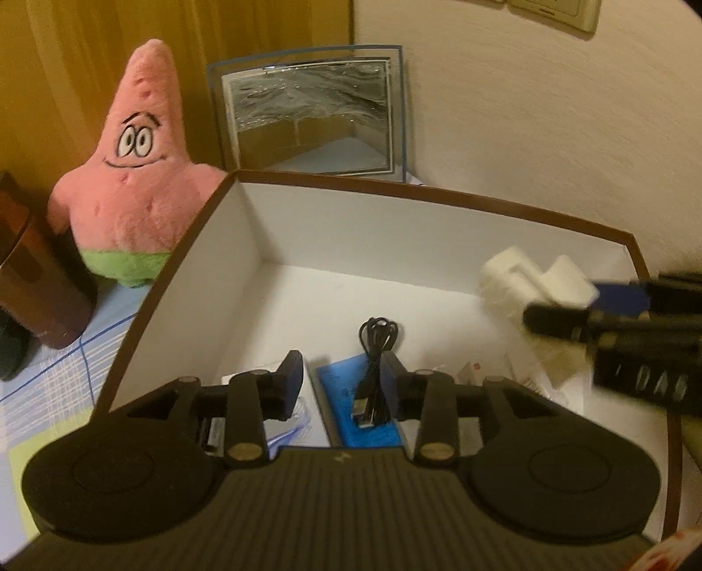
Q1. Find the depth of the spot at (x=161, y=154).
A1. Looks like 25.1 cm.

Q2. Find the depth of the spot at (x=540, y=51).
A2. Looks like 18.8 cm.

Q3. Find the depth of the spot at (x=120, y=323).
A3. Looks like 29.3 cm.

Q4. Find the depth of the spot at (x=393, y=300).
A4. Looks like 30.1 cm.

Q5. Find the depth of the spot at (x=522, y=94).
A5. Looks like 23.0 cm.

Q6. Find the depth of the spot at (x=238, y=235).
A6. Looks like 26.8 cm.

